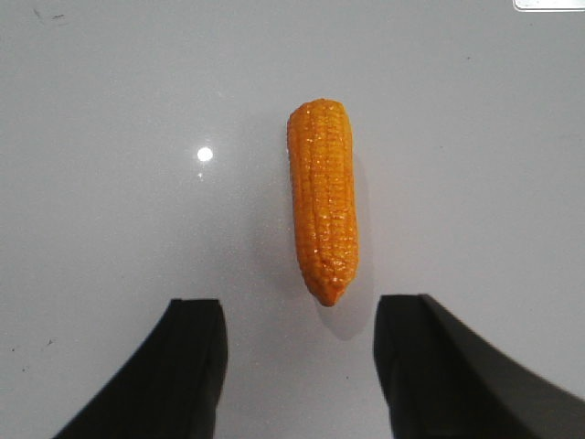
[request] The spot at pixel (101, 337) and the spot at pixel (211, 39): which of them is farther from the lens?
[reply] The spot at pixel (211, 39).
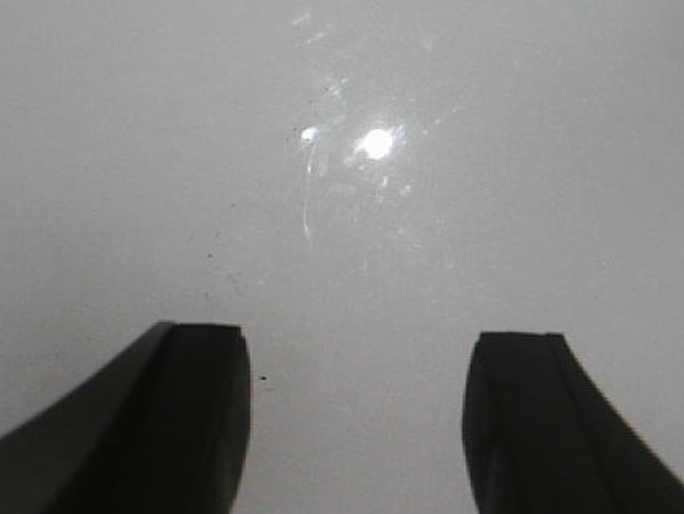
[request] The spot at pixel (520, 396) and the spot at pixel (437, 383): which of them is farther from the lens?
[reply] The spot at pixel (437, 383).
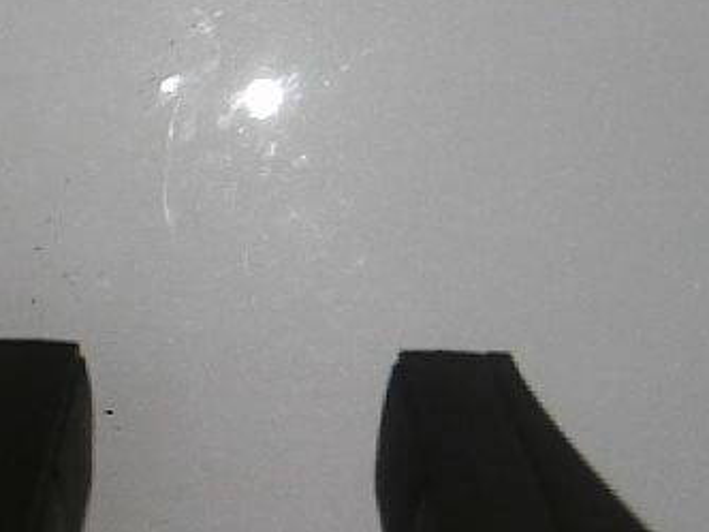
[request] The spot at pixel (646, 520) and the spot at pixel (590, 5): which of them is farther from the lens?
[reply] The spot at pixel (590, 5).
